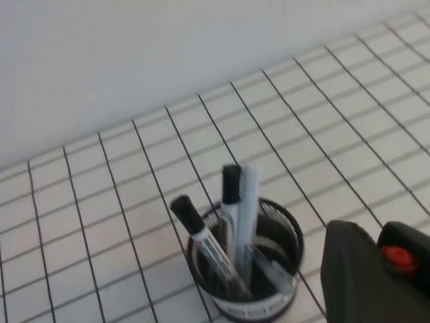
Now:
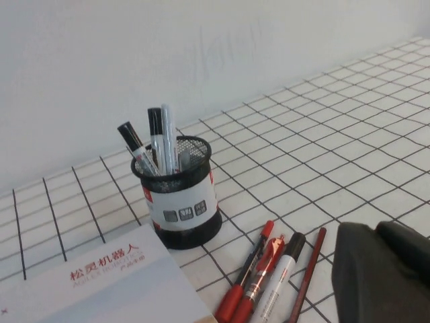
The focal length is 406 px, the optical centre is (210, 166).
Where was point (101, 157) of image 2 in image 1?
[134, 124]
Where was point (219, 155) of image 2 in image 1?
[289, 150]
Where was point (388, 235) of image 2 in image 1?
on the gripper
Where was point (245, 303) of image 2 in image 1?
out of view
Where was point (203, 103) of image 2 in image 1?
[268, 46]
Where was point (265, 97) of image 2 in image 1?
[354, 36]
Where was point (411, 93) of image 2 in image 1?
out of view
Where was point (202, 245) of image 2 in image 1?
out of view
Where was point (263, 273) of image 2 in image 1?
out of view
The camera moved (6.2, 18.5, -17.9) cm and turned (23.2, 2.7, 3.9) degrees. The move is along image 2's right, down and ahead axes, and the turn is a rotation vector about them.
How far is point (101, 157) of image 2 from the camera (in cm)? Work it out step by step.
Match in image 1: (134, 124)
Lens distortion: small
Without the rotation = (134, 124) rotated by (-23.2, -2.7, -3.9) degrees = (113, 299)
Disparity in y = 299 - 157 = 142 px
Pixels from centre = 299 - 166 = 133 px
Depth = (focal length × move down - pixels from centre × move ahead) / disparity = (406 × 18.5 - 133 × (-17.9)) / 142 = (7511 - (-2380.7)) / 142 = 9891.7 / 142 = 69.7 cm
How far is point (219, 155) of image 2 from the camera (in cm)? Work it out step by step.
Match in image 1: (289, 150)
Lens distortion: small
Without the rotation = (289, 150) rotated by (-23.2, -2.7, -3.9) degrees = (278, 315)
Disparity in y = 315 - 155 = 160 px
Pixels from centre = 315 - 166 = 149 px
Depth = (focal length × move down - pixels from centre × move ahead) / disparity = (406 × 18.5 - 149 × (-17.9)) / 160 = (7511 - (-2667.1)) / 160 = 10178.1 / 160 = 63.6 cm
